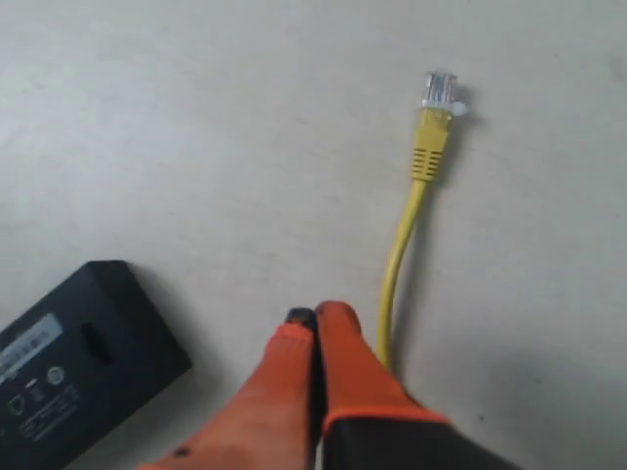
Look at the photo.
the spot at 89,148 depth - 21.2 cm
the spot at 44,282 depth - 20.7 cm
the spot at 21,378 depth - 17.3 cm
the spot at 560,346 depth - 17.2 cm
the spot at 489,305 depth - 17.7 cm
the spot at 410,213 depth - 17.7 cm
